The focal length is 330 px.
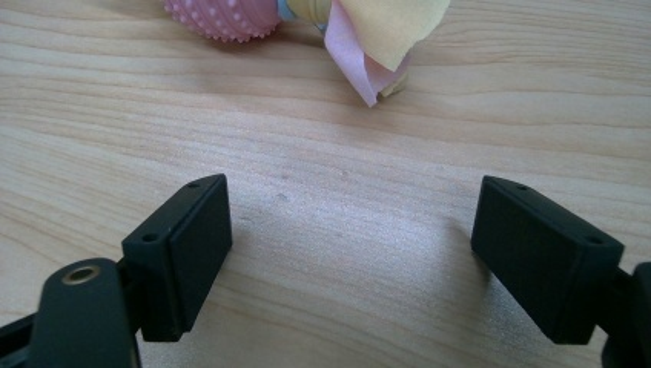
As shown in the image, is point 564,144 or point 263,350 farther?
point 564,144

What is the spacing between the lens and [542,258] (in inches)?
2.66

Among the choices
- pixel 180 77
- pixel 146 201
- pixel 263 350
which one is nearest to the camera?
pixel 263 350

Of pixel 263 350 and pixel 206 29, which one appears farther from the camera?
pixel 206 29

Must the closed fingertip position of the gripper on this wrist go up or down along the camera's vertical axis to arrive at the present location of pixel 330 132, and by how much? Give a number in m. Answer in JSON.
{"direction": "up", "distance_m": 0.025}

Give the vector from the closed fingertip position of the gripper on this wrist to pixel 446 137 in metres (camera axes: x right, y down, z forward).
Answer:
(0.035, -0.023, 0.008)

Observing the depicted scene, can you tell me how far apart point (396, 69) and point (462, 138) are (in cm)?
3.5

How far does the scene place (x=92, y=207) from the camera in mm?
107

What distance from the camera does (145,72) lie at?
5.32 inches

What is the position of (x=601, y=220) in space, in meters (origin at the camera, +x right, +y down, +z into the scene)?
(0.088, 0.012, 0.106)

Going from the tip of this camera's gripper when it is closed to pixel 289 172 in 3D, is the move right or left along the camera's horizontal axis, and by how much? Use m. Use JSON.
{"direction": "left", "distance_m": 0.021}

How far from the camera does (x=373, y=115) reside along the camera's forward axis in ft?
0.41

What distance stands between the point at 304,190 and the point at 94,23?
12.9 centimetres

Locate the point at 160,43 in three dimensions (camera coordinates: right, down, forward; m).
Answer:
(-0.071, -0.061, 0.143)

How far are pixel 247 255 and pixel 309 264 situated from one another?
0.02 m

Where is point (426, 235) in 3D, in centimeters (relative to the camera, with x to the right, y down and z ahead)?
(3.1, 1.6, 10.3)

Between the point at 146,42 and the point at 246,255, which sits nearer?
the point at 246,255

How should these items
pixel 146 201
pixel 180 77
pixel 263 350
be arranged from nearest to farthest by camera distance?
1. pixel 263 350
2. pixel 146 201
3. pixel 180 77

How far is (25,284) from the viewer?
96mm

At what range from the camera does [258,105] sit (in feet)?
0.42

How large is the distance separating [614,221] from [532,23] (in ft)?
0.32

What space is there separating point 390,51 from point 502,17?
0.288 feet

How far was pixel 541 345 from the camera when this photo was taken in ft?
0.29

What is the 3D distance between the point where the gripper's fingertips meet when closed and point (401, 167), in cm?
2.1

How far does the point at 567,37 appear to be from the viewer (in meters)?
0.15

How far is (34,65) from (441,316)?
18.1 cm

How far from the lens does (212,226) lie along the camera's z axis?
0.08 metres
